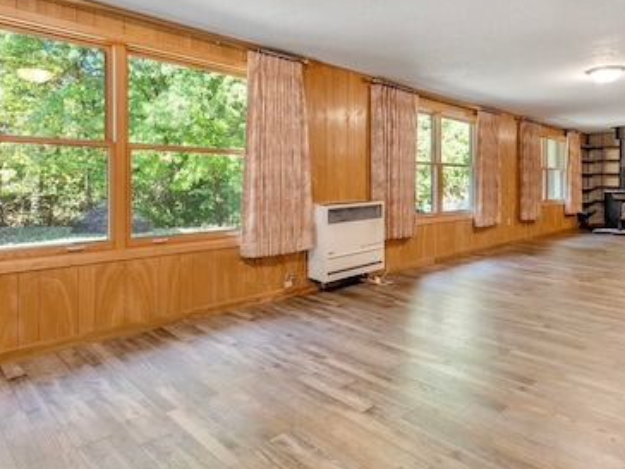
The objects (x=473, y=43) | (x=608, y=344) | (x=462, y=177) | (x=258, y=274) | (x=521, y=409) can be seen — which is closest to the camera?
(x=521, y=409)

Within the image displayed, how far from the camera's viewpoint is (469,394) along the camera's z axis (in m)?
2.34

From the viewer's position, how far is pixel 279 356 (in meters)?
3.00

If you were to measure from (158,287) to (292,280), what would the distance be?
1.29 meters

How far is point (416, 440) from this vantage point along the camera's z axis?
1.98m

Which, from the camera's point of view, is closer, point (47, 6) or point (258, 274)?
point (47, 6)

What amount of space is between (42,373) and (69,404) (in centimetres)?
51

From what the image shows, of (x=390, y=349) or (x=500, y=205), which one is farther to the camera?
(x=500, y=205)

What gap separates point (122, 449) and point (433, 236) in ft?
15.6

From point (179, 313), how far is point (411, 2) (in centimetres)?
294

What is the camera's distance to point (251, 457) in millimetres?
1969

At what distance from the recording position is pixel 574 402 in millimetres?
2175

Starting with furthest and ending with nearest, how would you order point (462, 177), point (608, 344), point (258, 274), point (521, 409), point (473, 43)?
point (462, 177) → point (258, 274) → point (473, 43) → point (608, 344) → point (521, 409)

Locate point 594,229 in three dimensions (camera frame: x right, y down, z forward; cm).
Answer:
(636, -11, 908)

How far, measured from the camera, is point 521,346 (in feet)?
9.61

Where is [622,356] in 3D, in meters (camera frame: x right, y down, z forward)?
(1.99, 0.77, 2.65)

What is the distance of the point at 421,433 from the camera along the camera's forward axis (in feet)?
6.64

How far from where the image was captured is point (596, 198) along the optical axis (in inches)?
391

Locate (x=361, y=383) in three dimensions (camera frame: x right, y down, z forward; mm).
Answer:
(299, 813, 2540)

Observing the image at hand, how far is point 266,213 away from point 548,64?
3.17 m

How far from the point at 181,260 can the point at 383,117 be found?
2749 mm

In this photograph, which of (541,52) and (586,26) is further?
(541,52)

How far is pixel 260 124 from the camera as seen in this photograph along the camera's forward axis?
389cm
